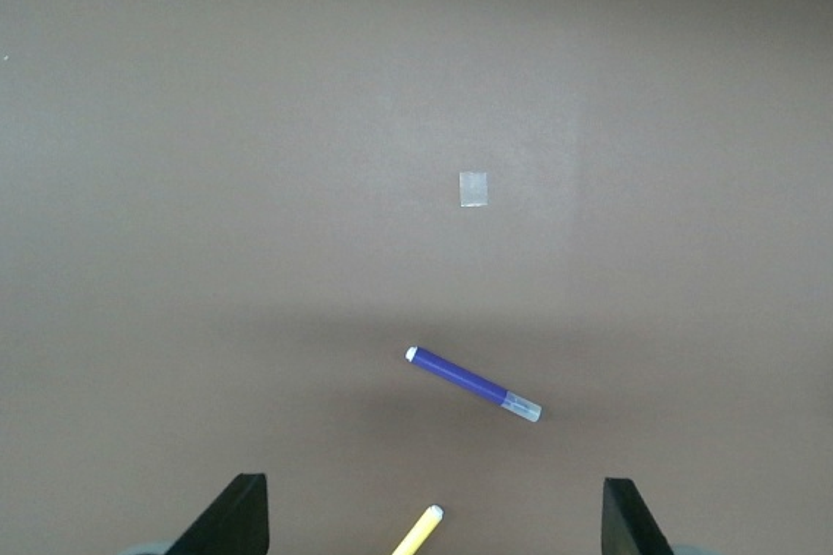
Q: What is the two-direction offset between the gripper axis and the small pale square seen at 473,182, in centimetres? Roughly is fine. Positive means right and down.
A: (1, -11)
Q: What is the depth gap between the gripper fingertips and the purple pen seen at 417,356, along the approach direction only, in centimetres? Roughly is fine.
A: 35
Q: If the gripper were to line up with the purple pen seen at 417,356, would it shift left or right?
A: left
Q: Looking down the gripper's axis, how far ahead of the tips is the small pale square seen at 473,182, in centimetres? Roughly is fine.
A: 35
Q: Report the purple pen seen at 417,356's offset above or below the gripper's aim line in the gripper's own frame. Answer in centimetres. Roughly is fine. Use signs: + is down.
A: 4
